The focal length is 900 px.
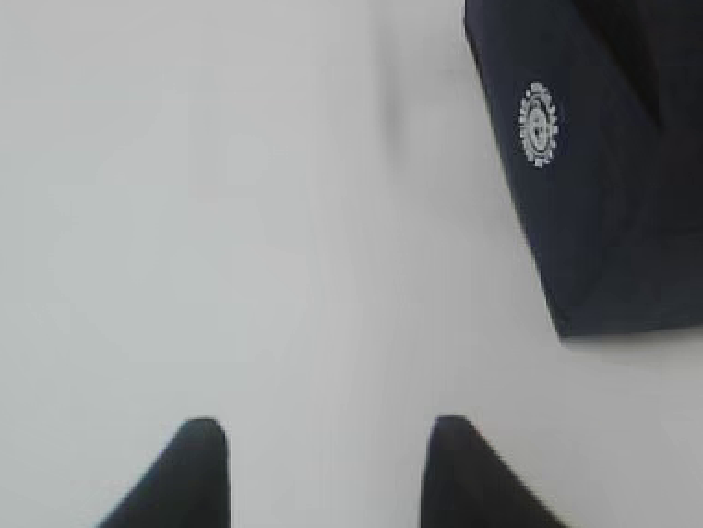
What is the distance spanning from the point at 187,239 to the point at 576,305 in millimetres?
192

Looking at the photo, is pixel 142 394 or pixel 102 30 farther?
pixel 102 30

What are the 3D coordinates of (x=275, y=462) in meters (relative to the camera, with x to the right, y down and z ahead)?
(-0.032, 0.083, 0.380)

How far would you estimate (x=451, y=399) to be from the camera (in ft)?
1.270

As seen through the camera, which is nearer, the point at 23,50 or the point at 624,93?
the point at 624,93

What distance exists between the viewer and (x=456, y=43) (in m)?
0.506

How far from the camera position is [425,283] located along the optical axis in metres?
0.420

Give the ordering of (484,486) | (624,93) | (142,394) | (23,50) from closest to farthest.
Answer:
(484,486) < (624,93) < (142,394) < (23,50)

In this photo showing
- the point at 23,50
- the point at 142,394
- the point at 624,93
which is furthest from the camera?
the point at 23,50

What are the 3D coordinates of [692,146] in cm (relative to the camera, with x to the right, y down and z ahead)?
(10.9, -3.8, 29.7)

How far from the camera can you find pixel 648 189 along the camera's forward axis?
0.314m

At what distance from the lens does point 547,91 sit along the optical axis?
14.61 inches

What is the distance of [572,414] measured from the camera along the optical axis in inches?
14.88

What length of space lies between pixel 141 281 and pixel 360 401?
0.127 metres

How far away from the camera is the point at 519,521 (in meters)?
0.093

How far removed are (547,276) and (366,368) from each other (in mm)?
88

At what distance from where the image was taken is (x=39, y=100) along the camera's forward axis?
1.712ft

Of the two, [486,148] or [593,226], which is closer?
[593,226]

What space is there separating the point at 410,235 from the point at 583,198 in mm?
102

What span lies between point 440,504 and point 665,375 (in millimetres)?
300

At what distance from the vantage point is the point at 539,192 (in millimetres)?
397

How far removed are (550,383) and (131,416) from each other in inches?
7.14

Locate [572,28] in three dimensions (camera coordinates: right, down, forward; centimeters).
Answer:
(8.1, -8.6, 33.6)
